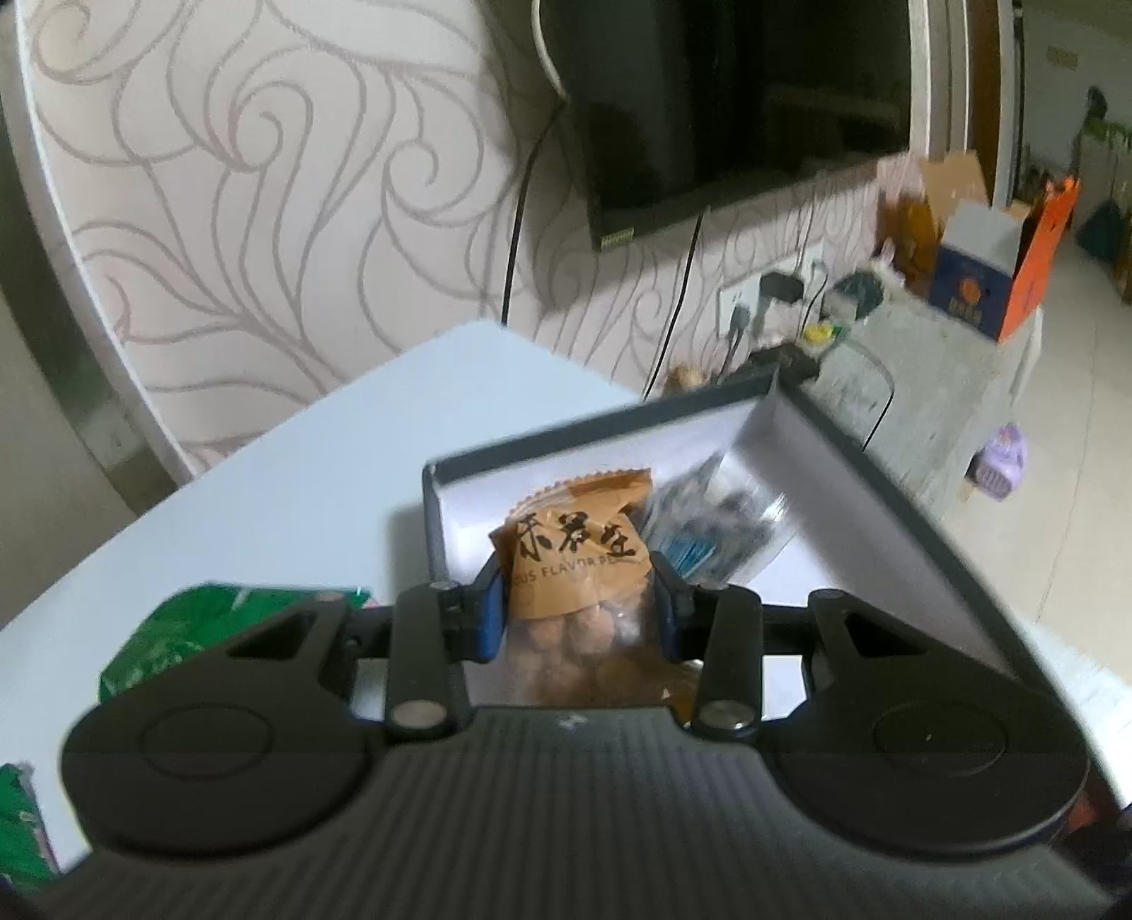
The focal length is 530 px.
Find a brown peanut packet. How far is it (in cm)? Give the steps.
Position in the image: (572, 550)
Edge pixels: (500, 563), (635, 531)
Span in pixels = sqrt((635 - 500)**2 + (563 - 531)**2) = 139 px
Real span ~ 3.4 cm
Distance from the camera = focal length * real span / span in pixels = 530 * 3.4 / 139 = 13.0 cm
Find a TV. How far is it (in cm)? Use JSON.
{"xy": [697, 103], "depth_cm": 47.3}
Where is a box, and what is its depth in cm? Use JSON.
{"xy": [980, 285], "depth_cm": 84.9}
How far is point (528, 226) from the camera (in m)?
0.53
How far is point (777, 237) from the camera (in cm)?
80.5
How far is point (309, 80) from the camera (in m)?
0.32
